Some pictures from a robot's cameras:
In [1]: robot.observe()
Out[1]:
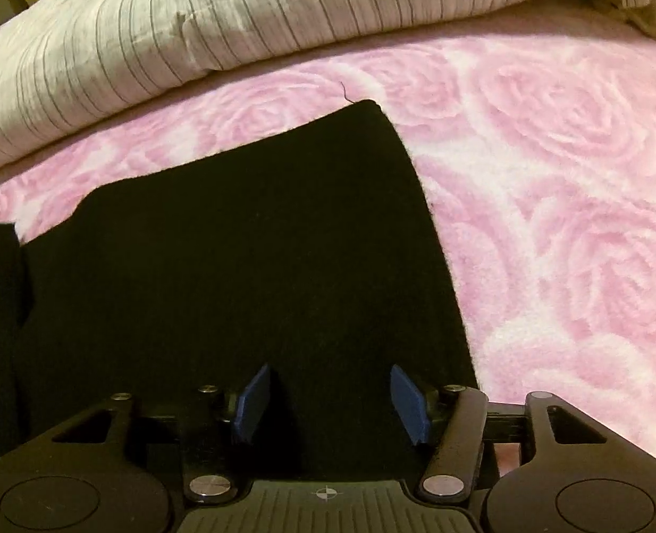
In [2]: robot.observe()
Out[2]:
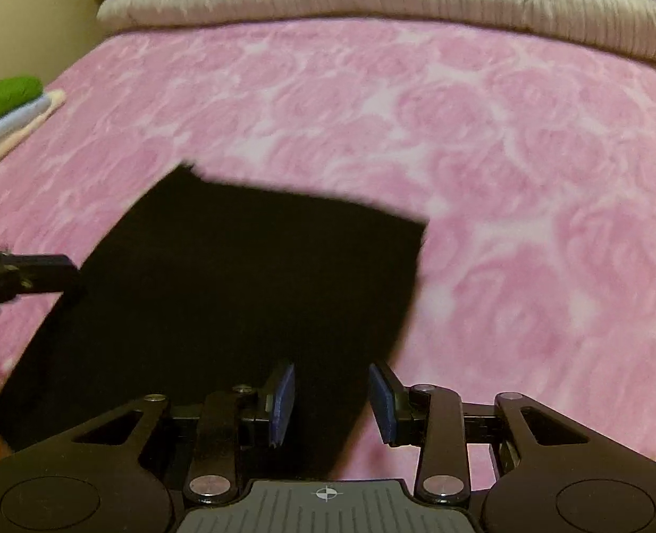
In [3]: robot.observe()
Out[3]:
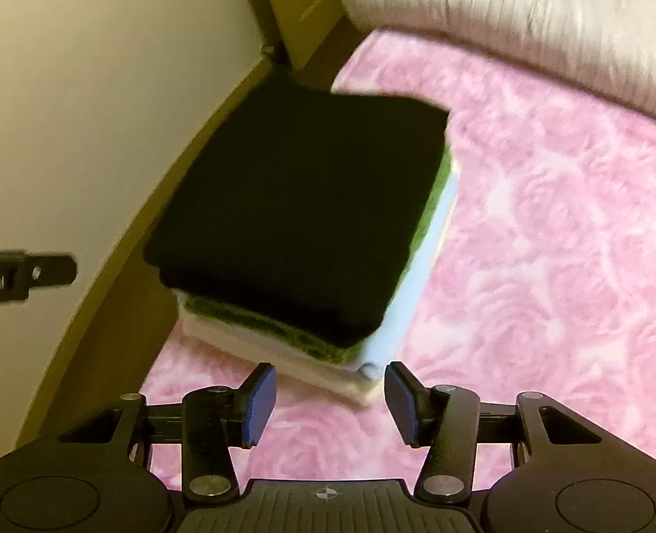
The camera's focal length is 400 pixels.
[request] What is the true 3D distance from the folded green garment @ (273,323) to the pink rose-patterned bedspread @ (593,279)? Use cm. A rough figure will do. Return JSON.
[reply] {"result_cm": 37}
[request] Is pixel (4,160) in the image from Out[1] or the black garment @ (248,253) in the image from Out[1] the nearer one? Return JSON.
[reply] {"result": "black garment @ (248,253) in the image from Out[1]"}
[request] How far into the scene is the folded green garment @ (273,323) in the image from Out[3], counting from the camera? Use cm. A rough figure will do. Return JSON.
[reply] {"result_cm": 32}
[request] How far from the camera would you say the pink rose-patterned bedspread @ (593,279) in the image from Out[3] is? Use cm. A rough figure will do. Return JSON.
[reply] {"result_cm": 39}
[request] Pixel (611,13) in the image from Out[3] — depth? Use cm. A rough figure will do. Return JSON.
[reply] {"result_cm": 48}
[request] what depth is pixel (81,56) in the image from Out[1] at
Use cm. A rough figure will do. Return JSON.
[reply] {"result_cm": 24}
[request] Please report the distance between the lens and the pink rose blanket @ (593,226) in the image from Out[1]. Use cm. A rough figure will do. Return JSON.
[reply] {"result_cm": 16}
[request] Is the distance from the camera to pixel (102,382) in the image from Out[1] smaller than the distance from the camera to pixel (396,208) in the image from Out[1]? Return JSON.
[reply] {"result": true}
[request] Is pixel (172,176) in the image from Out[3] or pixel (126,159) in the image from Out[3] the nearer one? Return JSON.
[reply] {"result": "pixel (126,159) in the image from Out[3]"}
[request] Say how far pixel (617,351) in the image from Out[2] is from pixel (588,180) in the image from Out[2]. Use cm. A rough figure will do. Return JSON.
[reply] {"result_cm": 16}
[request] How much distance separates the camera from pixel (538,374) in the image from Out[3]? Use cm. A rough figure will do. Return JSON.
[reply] {"result_cm": 36}
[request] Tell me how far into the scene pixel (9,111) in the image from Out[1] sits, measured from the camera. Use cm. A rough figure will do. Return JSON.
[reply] {"result_cm": 25}
